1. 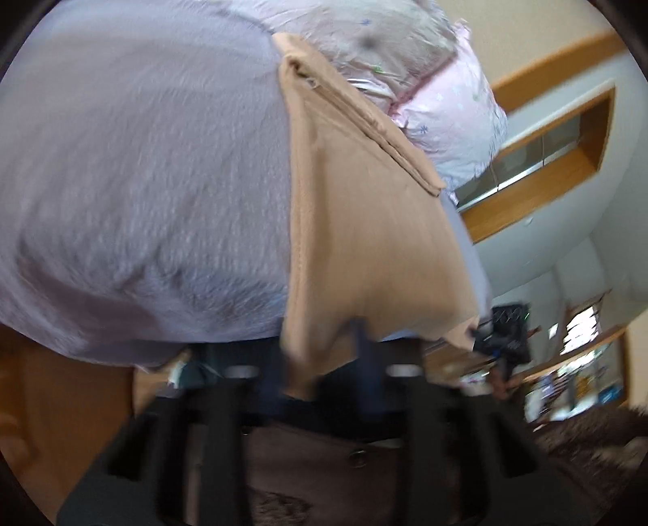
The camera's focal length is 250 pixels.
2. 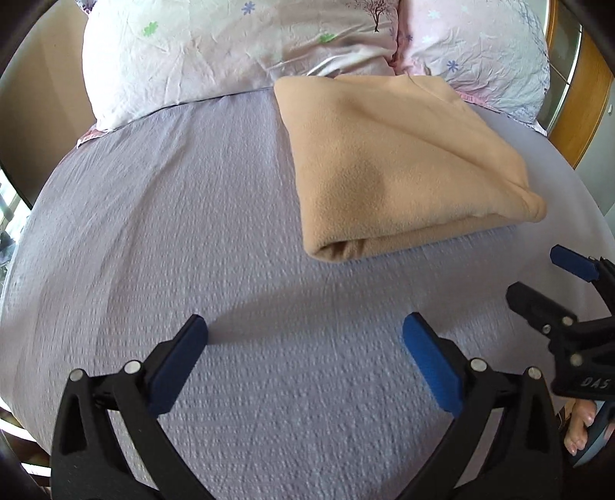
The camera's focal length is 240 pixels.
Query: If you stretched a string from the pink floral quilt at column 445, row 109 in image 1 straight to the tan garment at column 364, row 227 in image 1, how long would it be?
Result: around 0.588 m
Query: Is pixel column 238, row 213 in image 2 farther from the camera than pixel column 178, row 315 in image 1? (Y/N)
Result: Y
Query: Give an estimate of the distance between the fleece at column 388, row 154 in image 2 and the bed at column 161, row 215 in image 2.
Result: around 0.162 m
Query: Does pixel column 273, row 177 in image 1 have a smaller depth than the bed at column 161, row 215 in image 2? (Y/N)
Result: Y
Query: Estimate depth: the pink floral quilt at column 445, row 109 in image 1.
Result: around 0.498 m
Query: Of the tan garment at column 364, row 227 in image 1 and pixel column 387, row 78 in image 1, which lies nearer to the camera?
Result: the tan garment at column 364, row 227 in image 1
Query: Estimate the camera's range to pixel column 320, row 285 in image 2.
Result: around 0.127 m
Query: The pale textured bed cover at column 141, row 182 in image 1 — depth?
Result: around 0.064 m
